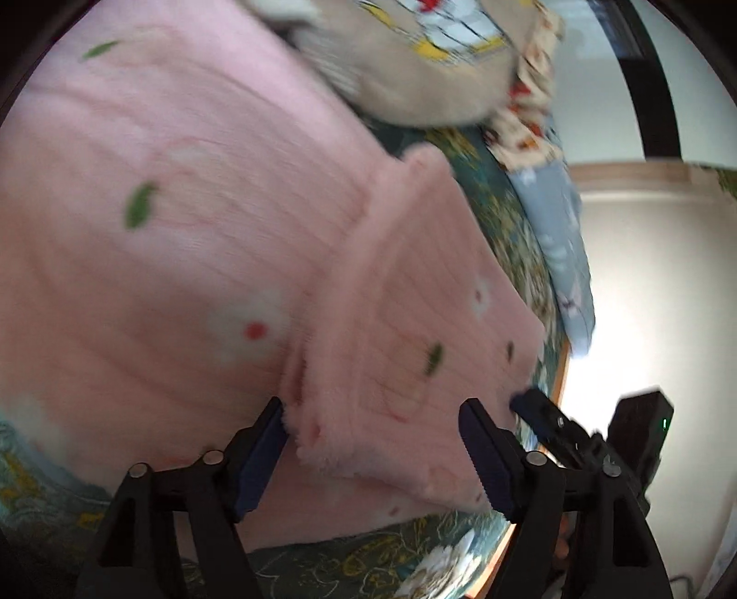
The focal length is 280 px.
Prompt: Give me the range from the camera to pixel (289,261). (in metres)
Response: 0.129 m.

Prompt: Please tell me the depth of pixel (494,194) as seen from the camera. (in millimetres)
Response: 320 mm.

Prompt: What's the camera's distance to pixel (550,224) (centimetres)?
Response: 40.8 cm.

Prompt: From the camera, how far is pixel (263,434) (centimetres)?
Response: 8.8 cm.

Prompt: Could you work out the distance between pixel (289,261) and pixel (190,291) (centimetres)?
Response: 4.9 cm.

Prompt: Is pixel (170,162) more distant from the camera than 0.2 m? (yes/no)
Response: No.

